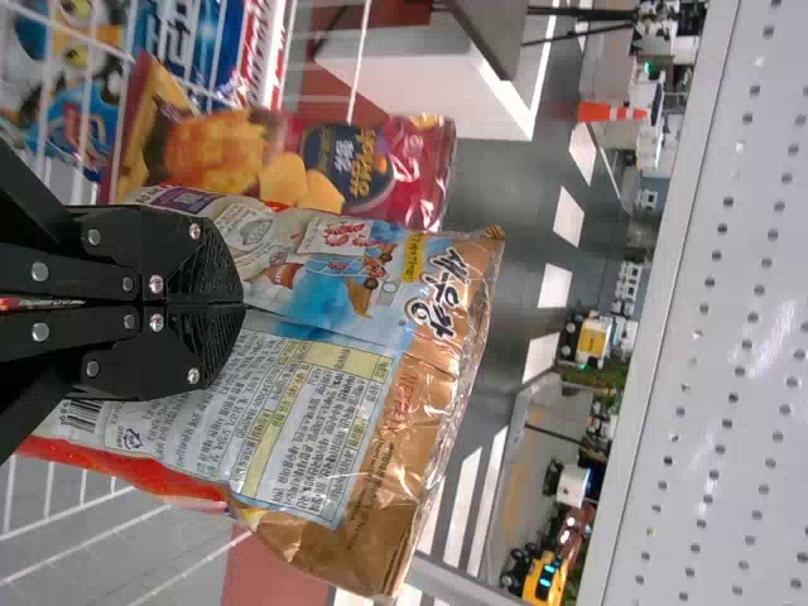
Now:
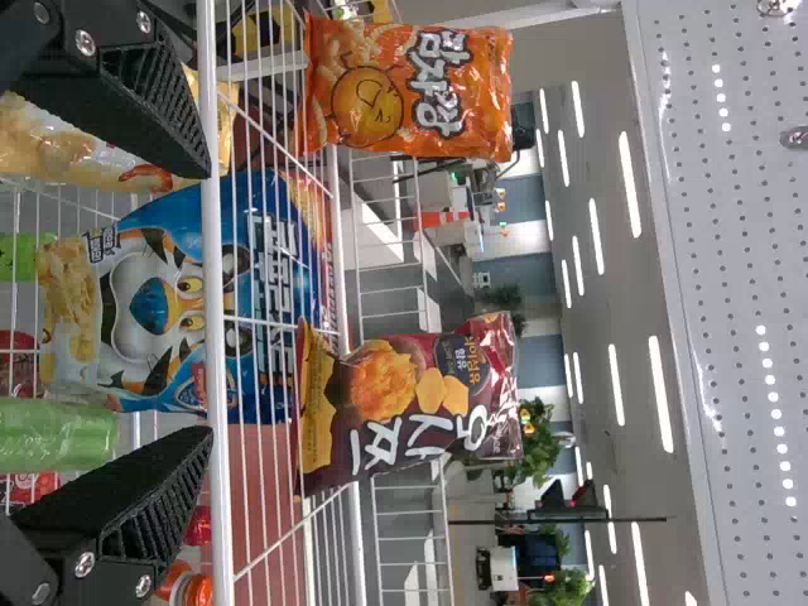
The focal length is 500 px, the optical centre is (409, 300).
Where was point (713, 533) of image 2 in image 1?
[626, 490]
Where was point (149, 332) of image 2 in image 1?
[29, 58]
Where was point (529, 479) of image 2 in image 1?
hidden
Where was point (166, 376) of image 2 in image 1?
[39, 113]
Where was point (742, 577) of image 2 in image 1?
[644, 559]
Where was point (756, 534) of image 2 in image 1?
[689, 514]
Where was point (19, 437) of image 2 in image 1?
out of view
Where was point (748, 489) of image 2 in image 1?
[703, 450]
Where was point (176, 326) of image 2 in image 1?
[58, 57]
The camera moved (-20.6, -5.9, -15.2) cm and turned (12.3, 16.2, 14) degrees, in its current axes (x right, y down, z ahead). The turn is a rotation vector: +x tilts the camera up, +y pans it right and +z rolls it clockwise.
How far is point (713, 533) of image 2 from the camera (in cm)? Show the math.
Same point in image 1: (626, 490)
Lens distortion: small
Without the rotation = (626, 490) rotated by (-12.3, -16.2, -14) degrees = (537, 556)
Shift in x = 537 - 713 = -176 px
Pixels from centre = 537 - 409 = 128 px
Depth = (focal length * move right - pixels from centre * move ahead) / shift = (500 * (-20.6) - 128 * (-15.2)) / (-176) = (-10300 - (-1945.6)) / (-176) = -8354.4 / (-176) = 47.5 cm
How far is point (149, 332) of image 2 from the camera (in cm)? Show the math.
Same point in image 1: (29, 58)
Lens distortion: small
Without the rotation = (29, 58) rotated by (-12.3, -16.2, -14) degrees = (-274, 263)
Shift in x = -274 - 149 = -423 px
Pixels from centre = -274 - 409 = -683 px
Depth = (focal length * move right - pixels from centre * move ahead) / shift = (500 * (-20.6) - (-683) * (-15.2)) / (-423) = (-10300 - 10381.6) / (-423) = -20681.6 / (-423) = 48.9 cm
